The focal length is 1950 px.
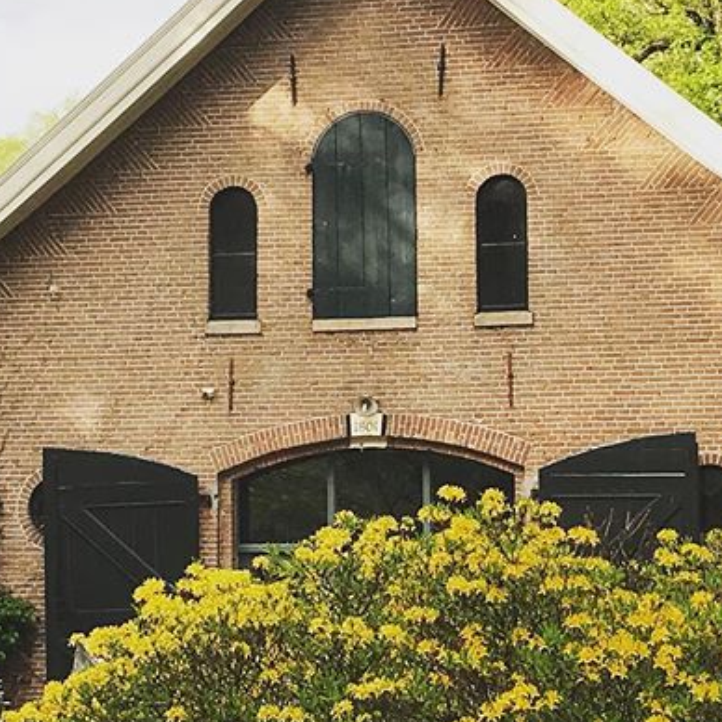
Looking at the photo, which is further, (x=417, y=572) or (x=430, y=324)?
(x=430, y=324)

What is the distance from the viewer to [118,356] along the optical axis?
17661 mm

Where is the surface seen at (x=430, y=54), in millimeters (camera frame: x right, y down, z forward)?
(623, -2730, 17465)

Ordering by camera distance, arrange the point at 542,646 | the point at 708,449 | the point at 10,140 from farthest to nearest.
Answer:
1. the point at 10,140
2. the point at 708,449
3. the point at 542,646

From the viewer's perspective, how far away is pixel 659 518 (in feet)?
54.4

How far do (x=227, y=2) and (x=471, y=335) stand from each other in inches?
142

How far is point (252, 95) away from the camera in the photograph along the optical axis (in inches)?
693

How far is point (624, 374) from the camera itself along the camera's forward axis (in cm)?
1701

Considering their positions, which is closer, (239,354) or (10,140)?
(239,354)

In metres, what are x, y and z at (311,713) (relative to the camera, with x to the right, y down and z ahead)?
(-0.23, 1.62, 8.96)

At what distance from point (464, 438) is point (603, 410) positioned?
124 cm

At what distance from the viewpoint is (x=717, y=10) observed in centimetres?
2959

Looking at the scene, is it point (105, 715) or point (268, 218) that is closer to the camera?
point (105, 715)

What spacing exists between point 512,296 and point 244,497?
9.89 ft

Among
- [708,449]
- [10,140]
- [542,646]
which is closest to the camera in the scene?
[542,646]

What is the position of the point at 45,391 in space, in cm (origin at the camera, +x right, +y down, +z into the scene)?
(-286, 28, 1773)

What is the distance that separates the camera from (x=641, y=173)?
56.0 ft

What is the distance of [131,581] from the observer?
17099 mm

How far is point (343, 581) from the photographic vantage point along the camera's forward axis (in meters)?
9.88

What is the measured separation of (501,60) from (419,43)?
2.46 ft

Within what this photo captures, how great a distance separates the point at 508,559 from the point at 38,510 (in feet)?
30.1

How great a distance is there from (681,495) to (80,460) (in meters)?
5.29

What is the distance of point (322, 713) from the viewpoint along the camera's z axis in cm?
895
